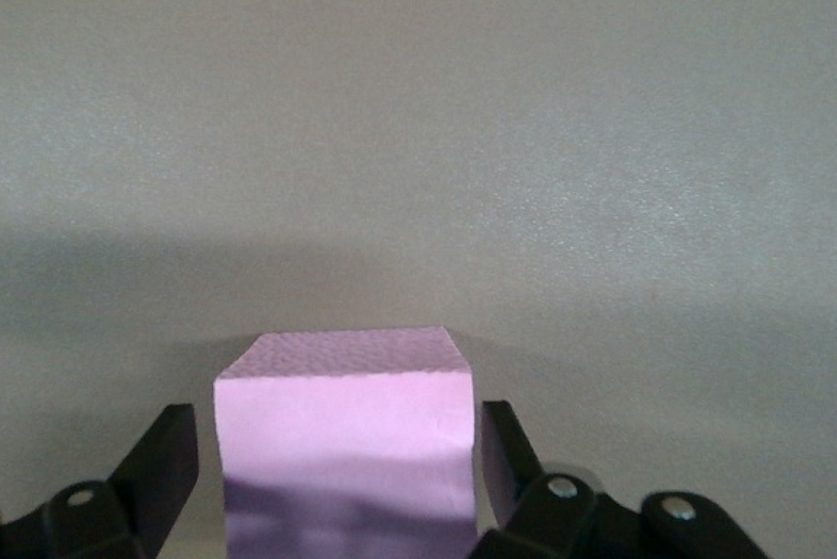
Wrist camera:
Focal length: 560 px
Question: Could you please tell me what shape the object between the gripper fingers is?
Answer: A block, roughly cube-shaped

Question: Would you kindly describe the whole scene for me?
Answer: A pinkish-purple block with a textured top sits between two black gripper fingers at the bottom of the view. The surface behind it is plain and greyish, with soft shadows and a faint sheen. Nothing else stands out in the scene.

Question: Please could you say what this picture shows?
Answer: The picture shows a light purple-pink block between the two black fingers of a gripper, against a plain grey surface.

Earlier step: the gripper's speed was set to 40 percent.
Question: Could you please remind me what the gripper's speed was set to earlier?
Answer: 40 percent

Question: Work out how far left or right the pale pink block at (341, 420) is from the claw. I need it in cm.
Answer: Around 0.3 cm right.

